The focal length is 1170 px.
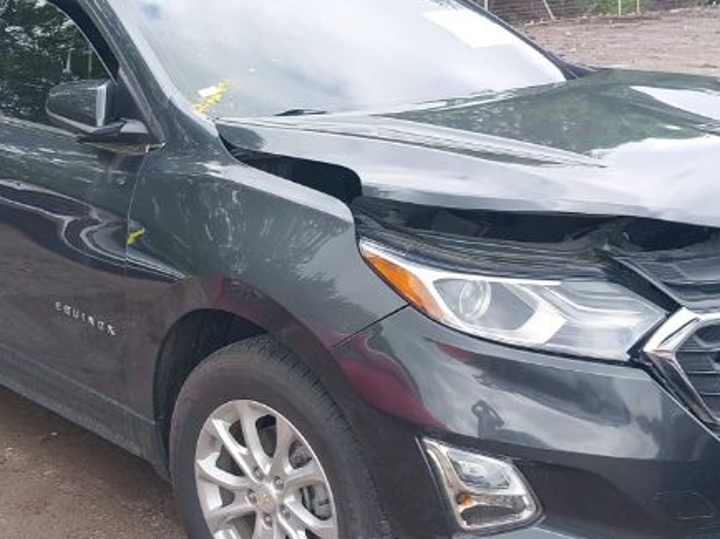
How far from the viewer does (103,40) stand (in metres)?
3.72

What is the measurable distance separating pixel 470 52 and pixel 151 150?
54.8 inches

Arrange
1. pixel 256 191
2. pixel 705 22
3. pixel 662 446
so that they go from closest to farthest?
pixel 662 446 < pixel 256 191 < pixel 705 22

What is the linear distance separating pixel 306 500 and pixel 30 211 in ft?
4.93

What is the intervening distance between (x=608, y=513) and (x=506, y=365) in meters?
0.40

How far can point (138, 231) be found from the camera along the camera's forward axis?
343cm

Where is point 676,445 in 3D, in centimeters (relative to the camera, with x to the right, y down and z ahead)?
(70, 39, 263)

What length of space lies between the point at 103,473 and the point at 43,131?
1.34m

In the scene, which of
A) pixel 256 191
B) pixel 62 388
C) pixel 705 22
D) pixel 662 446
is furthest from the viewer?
pixel 705 22

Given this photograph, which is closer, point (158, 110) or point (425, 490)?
point (425, 490)

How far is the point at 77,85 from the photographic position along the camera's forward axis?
350cm

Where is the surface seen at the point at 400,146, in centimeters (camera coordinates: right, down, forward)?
(10, -32, 309)

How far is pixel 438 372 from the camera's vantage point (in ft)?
8.81

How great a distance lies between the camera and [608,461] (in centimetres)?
261

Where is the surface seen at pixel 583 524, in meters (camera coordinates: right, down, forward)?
(0.50, 0.58, 2.67)

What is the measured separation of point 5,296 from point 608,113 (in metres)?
2.16

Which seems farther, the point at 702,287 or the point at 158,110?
the point at 158,110

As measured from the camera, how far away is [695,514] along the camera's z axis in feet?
8.72

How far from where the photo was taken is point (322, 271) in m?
2.90

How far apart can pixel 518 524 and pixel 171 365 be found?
1232 millimetres

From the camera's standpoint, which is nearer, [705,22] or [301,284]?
[301,284]

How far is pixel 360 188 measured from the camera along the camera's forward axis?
3007 millimetres

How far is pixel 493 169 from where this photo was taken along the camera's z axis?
2.94 metres
